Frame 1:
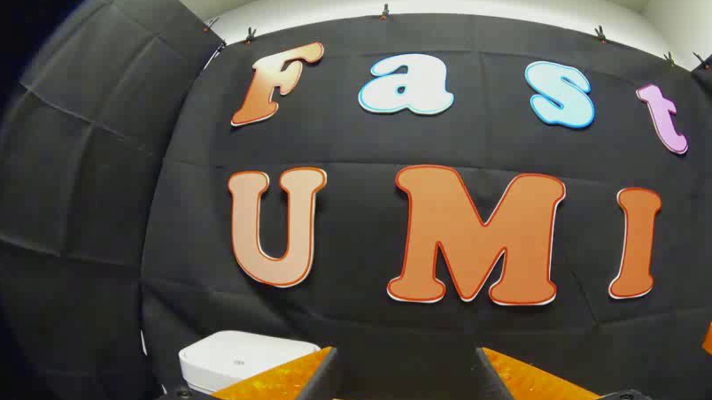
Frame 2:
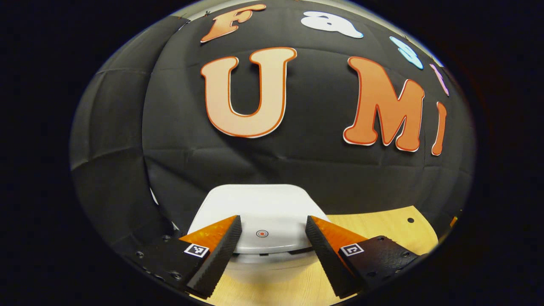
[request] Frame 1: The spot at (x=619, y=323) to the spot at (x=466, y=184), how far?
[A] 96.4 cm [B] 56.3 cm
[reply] [B]
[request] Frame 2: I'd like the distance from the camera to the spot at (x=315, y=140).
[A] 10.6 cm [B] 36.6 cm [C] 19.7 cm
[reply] [B]
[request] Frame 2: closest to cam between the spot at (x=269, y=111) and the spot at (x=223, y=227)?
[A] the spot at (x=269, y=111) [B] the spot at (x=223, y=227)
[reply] [B]
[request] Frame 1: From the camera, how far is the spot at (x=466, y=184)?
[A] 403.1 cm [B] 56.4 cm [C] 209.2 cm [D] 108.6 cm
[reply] [B]
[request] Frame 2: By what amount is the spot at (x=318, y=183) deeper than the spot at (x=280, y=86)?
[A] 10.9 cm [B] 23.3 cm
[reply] [A]
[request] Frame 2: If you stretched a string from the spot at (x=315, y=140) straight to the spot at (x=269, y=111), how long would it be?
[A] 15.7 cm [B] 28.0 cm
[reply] [A]
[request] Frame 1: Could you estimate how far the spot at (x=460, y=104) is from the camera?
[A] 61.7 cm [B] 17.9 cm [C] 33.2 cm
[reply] [A]
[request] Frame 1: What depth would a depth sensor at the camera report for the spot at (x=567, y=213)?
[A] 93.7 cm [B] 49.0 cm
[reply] [B]
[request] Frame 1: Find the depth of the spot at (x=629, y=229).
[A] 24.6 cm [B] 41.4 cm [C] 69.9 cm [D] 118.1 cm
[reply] [B]
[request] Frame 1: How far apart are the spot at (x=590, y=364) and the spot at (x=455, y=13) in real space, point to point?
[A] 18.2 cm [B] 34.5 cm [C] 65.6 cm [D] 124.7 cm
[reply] [D]
